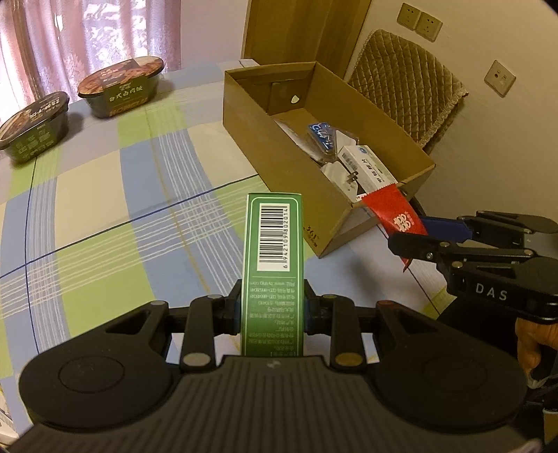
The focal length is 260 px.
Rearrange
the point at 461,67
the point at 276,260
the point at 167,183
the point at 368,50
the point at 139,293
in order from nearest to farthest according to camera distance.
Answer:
the point at 276,260 < the point at 139,293 < the point at 167,183 < the point at 461,67 < the point at 368,50

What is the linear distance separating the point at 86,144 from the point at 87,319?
362 millimetres

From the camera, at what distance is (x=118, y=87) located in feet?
1.358

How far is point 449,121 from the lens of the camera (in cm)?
68.4

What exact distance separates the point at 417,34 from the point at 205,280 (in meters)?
0.967

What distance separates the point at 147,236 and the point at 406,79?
2.877 feet

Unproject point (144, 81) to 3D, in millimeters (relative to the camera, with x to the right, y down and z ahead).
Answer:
(-281, -319, 448)

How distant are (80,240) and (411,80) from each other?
3.193ft

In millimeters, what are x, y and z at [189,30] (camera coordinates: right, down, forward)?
(-418, -975, 954)

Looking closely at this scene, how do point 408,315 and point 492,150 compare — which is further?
point 492,150

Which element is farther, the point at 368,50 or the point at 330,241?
the point at 368,50

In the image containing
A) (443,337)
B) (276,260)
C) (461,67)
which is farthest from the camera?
(461,67)

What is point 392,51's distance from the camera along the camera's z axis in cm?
68.0

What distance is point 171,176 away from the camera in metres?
0.405

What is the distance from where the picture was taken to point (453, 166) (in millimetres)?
746

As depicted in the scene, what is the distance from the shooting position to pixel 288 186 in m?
0.364

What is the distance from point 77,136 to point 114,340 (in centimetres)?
58.0

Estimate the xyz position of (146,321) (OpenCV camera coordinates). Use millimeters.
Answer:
(-43, 31, 77)

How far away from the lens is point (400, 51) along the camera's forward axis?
2.150 ft

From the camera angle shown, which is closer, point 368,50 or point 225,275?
point 225,275

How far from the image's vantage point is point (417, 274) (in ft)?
1.234

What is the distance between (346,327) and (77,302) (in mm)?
362

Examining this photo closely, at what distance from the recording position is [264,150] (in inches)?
15.03
